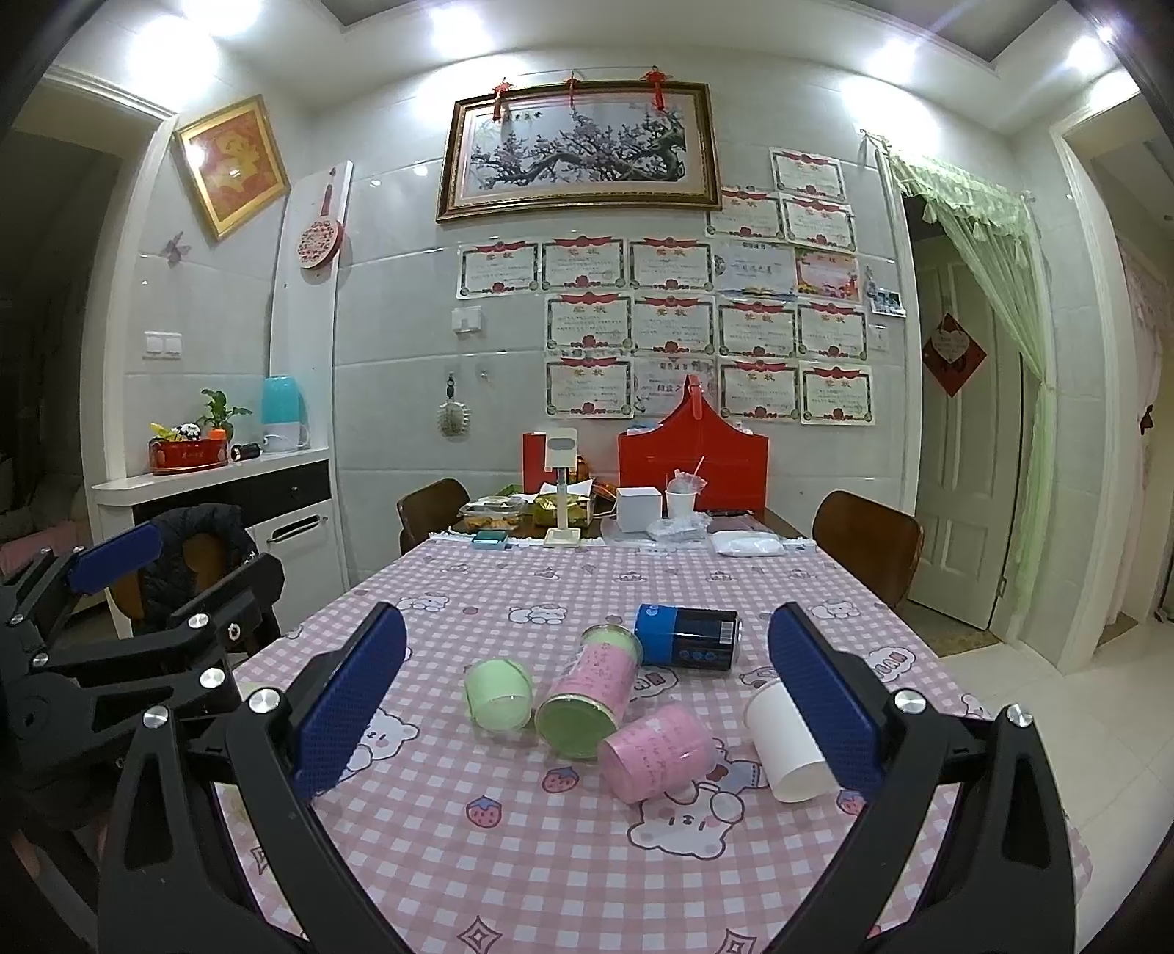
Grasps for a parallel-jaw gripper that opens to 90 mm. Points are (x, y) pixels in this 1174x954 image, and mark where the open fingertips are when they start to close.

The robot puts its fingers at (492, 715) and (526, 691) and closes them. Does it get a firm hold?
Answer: No

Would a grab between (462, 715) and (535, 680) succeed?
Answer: Yes

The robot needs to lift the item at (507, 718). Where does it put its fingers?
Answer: [[459, 699], [540, 694]]

